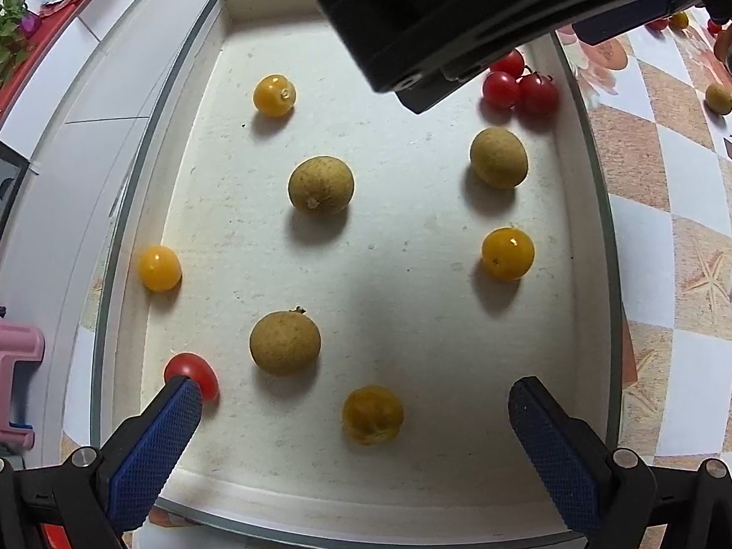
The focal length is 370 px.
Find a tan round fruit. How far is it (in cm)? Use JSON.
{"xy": [284, 339], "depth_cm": 13.3}
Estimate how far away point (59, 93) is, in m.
0.948
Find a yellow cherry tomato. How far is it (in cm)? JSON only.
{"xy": [506, 249], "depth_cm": 13.9}
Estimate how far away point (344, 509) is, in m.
0.133
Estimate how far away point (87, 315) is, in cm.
16.9
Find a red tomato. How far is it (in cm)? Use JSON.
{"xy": [184, 364], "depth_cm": 13.9}
